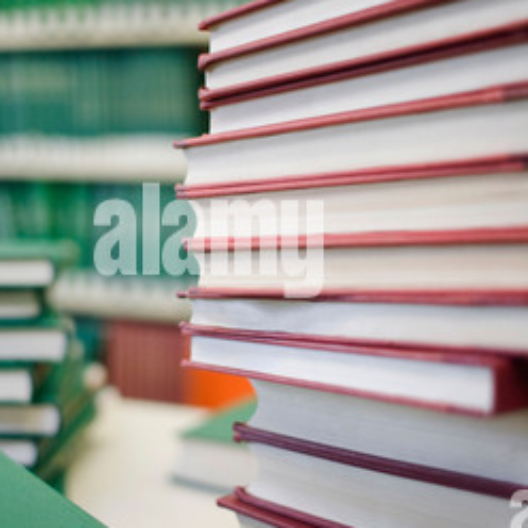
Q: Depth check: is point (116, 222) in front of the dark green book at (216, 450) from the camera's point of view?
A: nope
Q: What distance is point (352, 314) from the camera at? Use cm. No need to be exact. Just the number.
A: 66
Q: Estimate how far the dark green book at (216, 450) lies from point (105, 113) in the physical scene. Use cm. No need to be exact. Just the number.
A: 120
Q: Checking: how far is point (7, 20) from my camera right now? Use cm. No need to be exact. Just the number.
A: 214
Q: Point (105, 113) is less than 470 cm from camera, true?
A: yep
